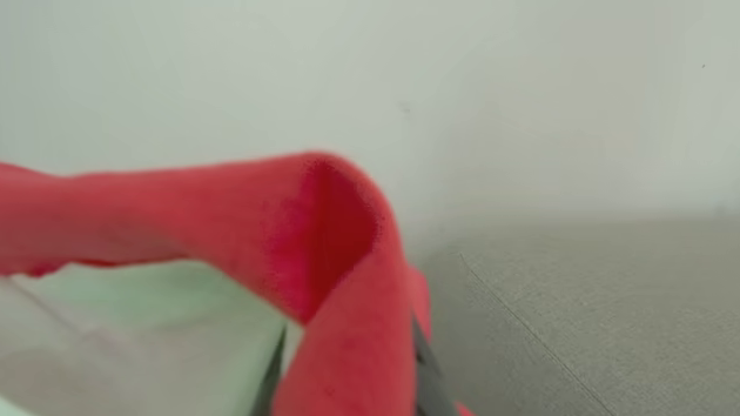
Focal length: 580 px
farther one between the spot at pixel 500,19 and the spot at pixel 134,40 = spot at pixel 500,19
nearer item, the spot at pixel 506,25 vs the spot at pixel 202,121 = spot at pixel 202,121
foreground pick, the spot at pixel 465,260 vs the spot at pixel 18,13 = spot at pixel 18,13
the spot at pixel 176,18 depth estimate (millimetres) = 516
line length the spot at pixel 18,13 to the spot at pixel 202,121 (millimetres) = 187
distance the spot at pixel 176,18 to the spot at pixel 465,260 (millimetres) = 393
